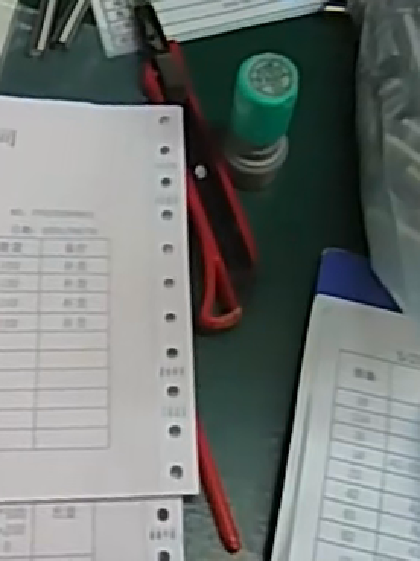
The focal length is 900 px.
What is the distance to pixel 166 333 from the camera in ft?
1.01

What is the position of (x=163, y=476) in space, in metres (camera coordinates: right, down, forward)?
(-0.015, 0.060, 0.291)

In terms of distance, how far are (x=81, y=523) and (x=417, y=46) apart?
20.2 cm

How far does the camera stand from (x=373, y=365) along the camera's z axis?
311 millimetres

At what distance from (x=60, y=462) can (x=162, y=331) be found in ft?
0.17

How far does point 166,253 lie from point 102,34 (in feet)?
0.36

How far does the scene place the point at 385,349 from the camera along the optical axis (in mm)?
313

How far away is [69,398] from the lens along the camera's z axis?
29.8cm

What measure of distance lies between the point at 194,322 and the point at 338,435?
0.194 feet

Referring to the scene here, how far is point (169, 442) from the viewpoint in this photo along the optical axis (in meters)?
0.29

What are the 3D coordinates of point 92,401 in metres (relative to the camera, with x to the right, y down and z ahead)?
(-0.038, 0.038, 0.299)

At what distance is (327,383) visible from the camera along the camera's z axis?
30.5 centimetres

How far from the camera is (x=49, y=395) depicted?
11.72 inches

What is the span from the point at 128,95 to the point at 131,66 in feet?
0.04

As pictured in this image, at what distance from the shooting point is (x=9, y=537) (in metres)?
0.29

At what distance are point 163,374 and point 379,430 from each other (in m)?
0.07

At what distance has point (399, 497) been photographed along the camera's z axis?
290 mm

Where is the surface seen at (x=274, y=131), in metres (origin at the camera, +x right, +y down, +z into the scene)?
(0.023, -0.052, 0.314)
